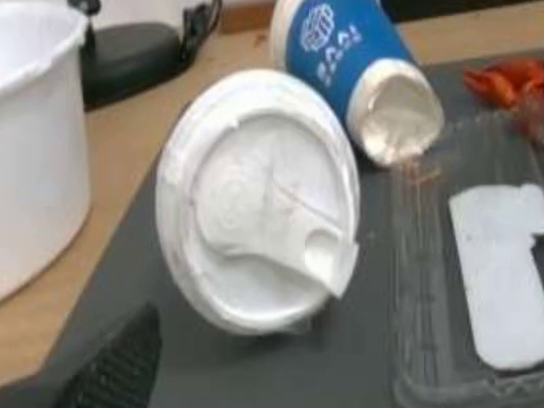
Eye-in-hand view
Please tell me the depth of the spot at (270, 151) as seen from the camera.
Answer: 271 mm
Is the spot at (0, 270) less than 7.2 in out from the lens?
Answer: no
